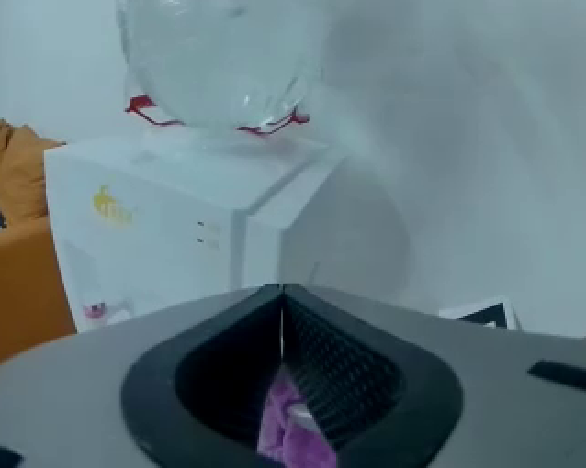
What distance is the spot at <114, 81> from the camera at? Measure in cm.
Answer: The distance between the lens and the spot at <114, 81> is 62.9 cm.
Judging by depth only, is the spot at <432, 15> nearer to the viewer than the spot at <162, 35>? Return a boolean.
Answer: False
What's the depth to the spot at <254, 28>? Measure in cm.
Answer: Looking through the camera, the spot at <254, 28> is about 18.7 cm away.
For this image, determine the depth of the spot at <199, 155>. Measure in cm.
Answer: The spot at <199, 155> is at a depth of 25.1 cm.
Less than 29 cm from the camera: is that where the spot at <351, 101> is? Return a boolean.
Answer: False
